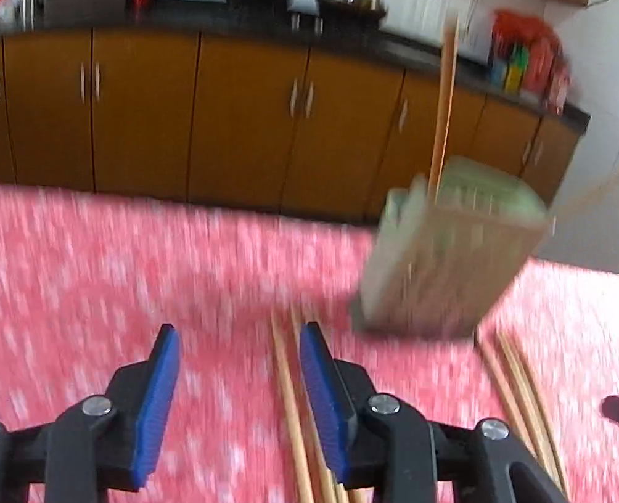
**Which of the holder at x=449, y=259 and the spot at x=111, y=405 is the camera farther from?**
The holder at x=449, y=259.

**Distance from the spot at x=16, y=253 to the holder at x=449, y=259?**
Approximately 1.2 ft.

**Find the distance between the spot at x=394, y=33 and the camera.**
Approximately 5.5 ft.

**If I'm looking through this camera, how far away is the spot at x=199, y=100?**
Approximately 3.9 ft.

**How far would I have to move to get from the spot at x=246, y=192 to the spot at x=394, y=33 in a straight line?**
Approximately 3.7 ft.

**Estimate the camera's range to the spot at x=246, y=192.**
Approximately 4.8 ft.

